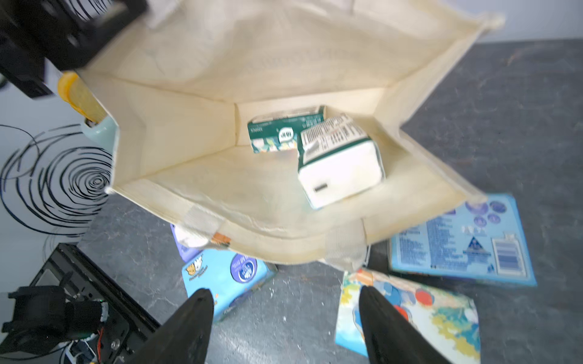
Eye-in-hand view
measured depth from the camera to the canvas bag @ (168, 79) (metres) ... 0.262
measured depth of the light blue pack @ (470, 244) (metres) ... 0.237
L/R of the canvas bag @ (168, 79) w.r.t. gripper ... left
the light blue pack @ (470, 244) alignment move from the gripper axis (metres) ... right by 0.215, down by 0.080
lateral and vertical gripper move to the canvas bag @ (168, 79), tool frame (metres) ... left by 0.152, up by 0.081
